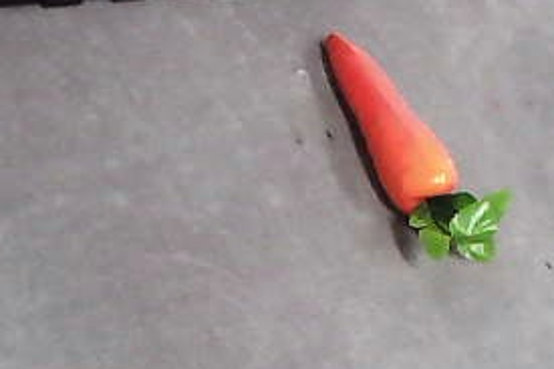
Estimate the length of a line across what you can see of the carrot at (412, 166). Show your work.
Actual span ≈ 13.8 cm
Endpoints: (340, 95), (495, 248)
Span in the image = √((495 − 340)² + (248 − 95)²) = 218 px
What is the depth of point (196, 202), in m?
0.477
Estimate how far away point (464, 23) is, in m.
0.684
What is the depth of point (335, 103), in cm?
57.0
